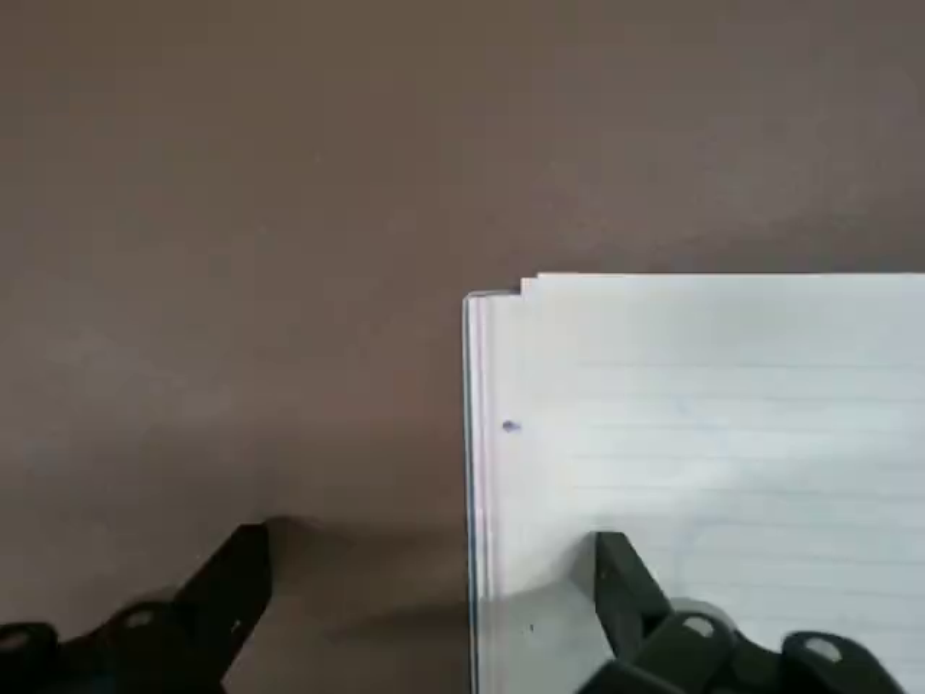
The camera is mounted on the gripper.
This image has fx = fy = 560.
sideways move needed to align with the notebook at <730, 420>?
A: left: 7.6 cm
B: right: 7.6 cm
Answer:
B: right: 7.6 cm
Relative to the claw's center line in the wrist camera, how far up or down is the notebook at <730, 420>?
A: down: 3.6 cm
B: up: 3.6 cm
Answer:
B: up: 3.6 cm
